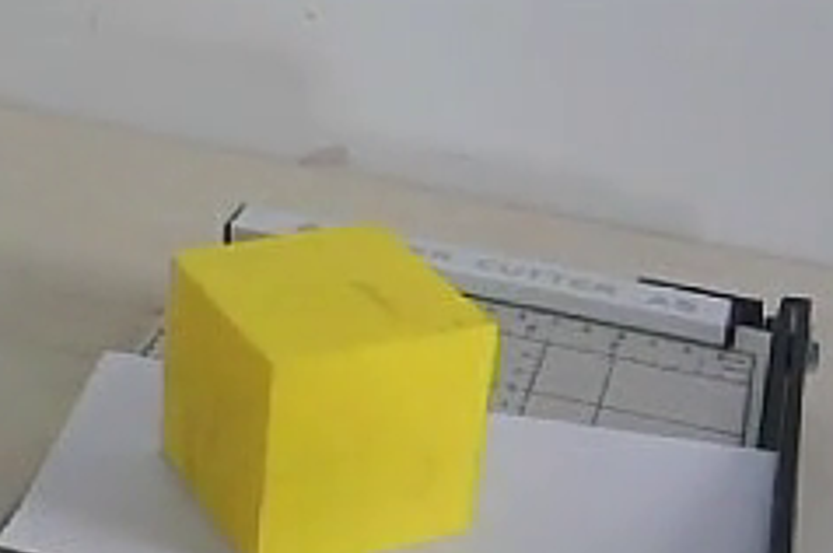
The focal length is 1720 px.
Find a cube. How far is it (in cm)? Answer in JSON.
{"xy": [330, 365], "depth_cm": 39.1}
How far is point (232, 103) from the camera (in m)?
0.74
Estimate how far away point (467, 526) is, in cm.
43.2
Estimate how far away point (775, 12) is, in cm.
64.0
